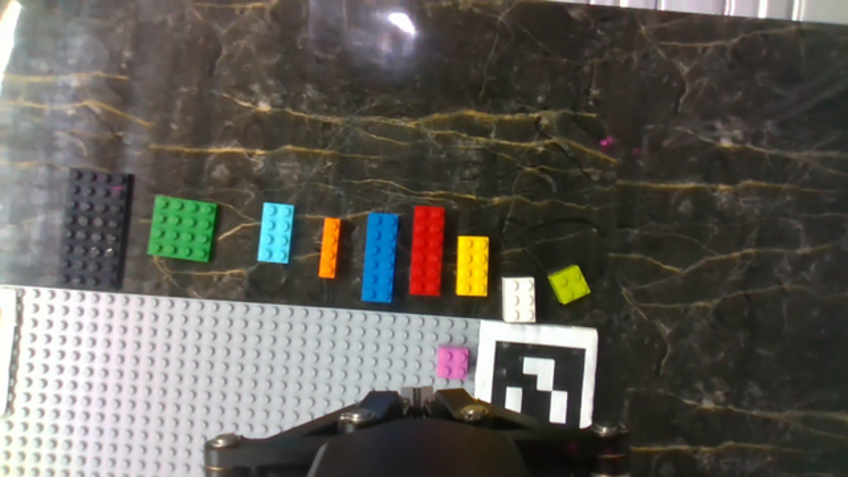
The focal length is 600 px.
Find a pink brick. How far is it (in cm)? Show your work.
Position in the image: (453, 361)
Edge pixels: (453, 346), (453, 379)
Span in the image = 379 − 346 = 33 px
Real span ≈ 1.8 cm
Distance = focal length × real span ÷ span in the image = 600 × 1.8 ÷ 33 = 32.7 cm
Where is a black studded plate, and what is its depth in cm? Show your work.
Position in the image: (96, 228)
Edge pixels: (89, 288), (101, 172)
Span in the image = √((101 − 89)² + (288 − 172)²) = 117 px
Real span ≈ 6.2 cm
Distance = focal length × real span ÷ span in the image = 600 × 6.2 ÷ 117 = 31.8 cm
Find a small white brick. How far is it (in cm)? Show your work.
Position in the image: (518, 298)
Edge pixels: (519, 277), (519, 321)
Span in the image = 321 − 277 = 44 px
Real span ≈ 2.4 cm
Distance = focal length × real span ÷ span in the image = 600 × 2.4 ÷ 44 = 32.7 cm
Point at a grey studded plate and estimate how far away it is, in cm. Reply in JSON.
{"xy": [199, 378], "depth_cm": 32.7}
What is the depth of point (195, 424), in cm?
32.6
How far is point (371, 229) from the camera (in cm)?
32.2
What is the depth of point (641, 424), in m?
0.334
